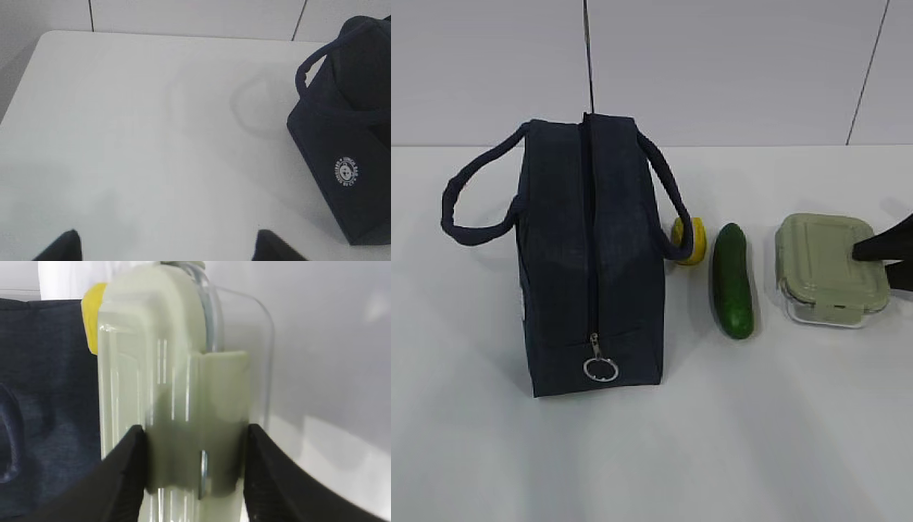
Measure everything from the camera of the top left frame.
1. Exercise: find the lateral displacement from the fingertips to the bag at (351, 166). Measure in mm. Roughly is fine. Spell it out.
right: one hundred seventy-eight millimetres
